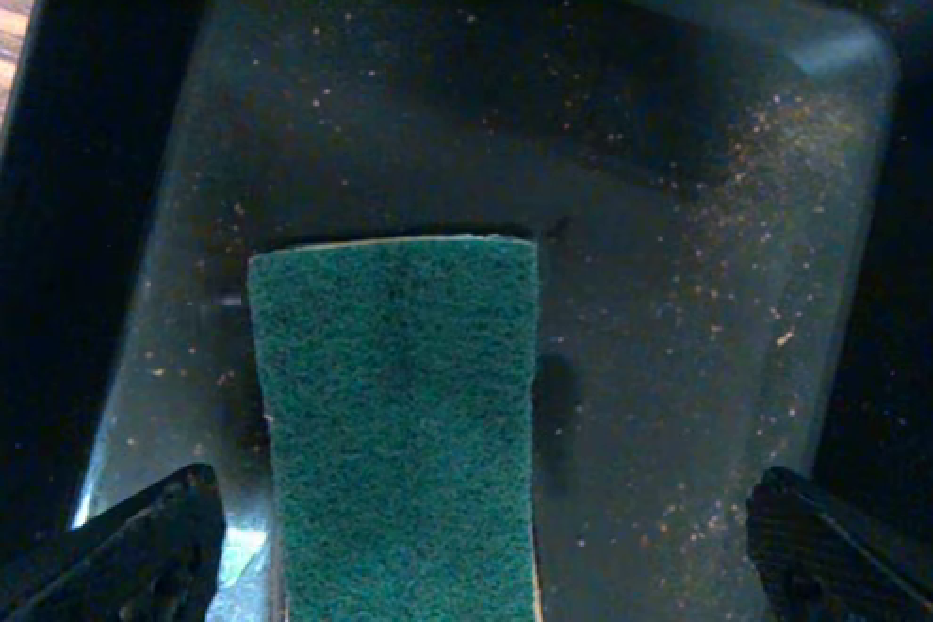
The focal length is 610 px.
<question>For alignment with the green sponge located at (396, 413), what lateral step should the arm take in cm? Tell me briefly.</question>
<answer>Around 1.8 centimeters left.</answer>
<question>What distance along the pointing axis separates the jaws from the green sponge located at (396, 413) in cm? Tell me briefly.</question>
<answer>Roughly 3.3 centimeters ahead of the tips.</answer>
